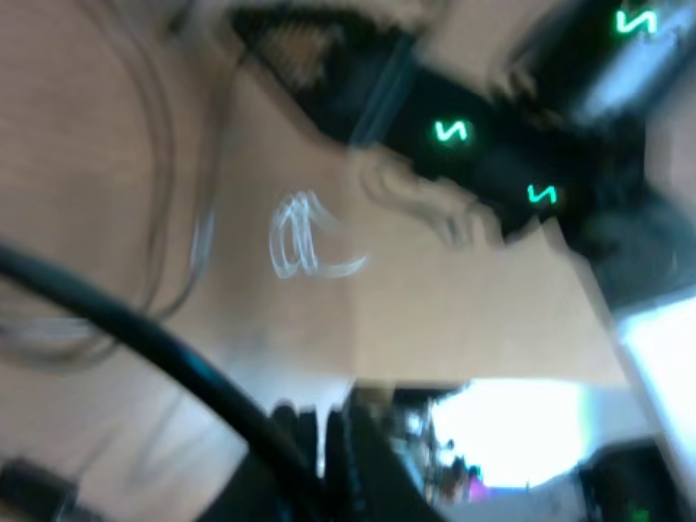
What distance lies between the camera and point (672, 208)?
0.811 ft

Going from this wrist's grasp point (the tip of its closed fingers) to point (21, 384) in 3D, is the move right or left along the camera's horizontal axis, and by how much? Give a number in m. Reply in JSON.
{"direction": "left", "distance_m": 0.177}

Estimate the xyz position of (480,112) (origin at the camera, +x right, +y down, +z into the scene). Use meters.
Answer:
(0.068, -0.076, 0.245)

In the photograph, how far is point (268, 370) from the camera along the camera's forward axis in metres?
0.59

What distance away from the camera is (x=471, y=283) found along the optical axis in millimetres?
975

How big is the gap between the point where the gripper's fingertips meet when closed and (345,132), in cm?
17.0

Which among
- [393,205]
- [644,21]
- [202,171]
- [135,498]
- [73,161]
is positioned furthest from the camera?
[393,205]

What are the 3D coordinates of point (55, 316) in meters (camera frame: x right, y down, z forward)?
(-0.178, 0.034, 0.276)

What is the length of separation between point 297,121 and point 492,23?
0.46 meters

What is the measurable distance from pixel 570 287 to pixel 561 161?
76.3 cm

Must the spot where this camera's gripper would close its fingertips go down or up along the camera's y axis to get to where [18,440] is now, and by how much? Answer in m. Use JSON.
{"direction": "down", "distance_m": 0.066}

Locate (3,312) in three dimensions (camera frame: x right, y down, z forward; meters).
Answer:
(-0.187, 0.028, 0.243)

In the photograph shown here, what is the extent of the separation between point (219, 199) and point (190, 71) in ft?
0.40

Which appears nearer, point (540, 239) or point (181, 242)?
point (181, 242)

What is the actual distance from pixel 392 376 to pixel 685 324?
2.615ft

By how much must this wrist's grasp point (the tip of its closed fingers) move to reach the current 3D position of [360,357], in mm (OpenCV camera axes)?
(32, 179, 948)

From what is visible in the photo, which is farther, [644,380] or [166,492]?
[166,492]

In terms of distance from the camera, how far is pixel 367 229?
3.299ft

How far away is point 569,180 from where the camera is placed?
25.2 centimetres

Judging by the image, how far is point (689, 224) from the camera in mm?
247

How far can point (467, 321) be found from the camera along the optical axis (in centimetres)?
98.7

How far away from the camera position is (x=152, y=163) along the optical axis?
37.0 cm

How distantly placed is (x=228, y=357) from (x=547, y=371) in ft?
2.38

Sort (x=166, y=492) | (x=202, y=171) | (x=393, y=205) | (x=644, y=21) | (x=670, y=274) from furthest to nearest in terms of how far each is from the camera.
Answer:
(x=393, y=205)
(x=202, y=171)
(x=166, y=492)
(x=670, y=274)
(x=644, y=21)

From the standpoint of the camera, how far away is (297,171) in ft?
2.31

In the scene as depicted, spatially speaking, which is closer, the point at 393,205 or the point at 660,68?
the point at 660,68

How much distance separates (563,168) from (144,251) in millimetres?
294
